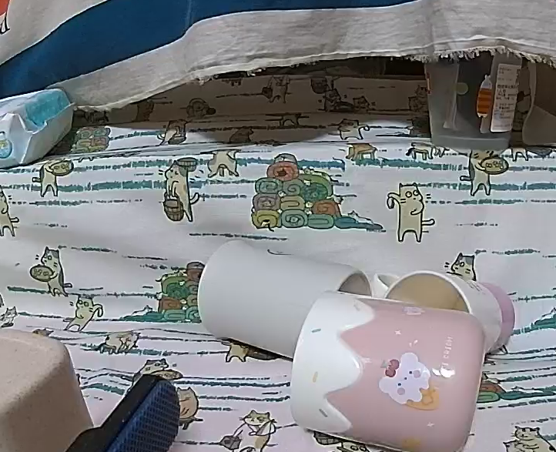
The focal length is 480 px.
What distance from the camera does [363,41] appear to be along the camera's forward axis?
392 millimetres

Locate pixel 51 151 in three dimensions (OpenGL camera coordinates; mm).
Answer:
(-257, 83, -486)

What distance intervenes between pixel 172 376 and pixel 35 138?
0.271 meters

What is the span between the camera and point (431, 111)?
40.0 cm

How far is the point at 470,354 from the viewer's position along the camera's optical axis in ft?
0.687

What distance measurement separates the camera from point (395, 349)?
0.219m

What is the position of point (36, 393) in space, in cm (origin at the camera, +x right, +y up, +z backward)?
(-9.5, -6.1, -15.6)

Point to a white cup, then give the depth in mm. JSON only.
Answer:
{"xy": [270, 299], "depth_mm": 332}

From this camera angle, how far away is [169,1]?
1.295ft

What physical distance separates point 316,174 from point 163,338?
19.0 centimetres

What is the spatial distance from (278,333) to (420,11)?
0.917 ft

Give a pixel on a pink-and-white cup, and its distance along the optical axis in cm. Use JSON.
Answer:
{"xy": [390, 373], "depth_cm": 21.4}

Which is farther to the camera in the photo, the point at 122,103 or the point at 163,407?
the point at 122,103

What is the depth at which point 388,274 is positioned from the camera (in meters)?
0.403

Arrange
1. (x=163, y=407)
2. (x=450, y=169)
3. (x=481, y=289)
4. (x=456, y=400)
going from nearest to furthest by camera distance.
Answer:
(x=163, y=407)
(x=456, y=400)
(x=481, y=289)
(x=450, y=169)

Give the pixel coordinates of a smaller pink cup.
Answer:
(455,299)

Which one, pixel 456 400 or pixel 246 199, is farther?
pixel 246 199

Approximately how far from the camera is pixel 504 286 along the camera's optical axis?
398 mm

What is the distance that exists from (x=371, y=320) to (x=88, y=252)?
0.986ft

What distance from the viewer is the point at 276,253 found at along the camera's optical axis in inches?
14.12
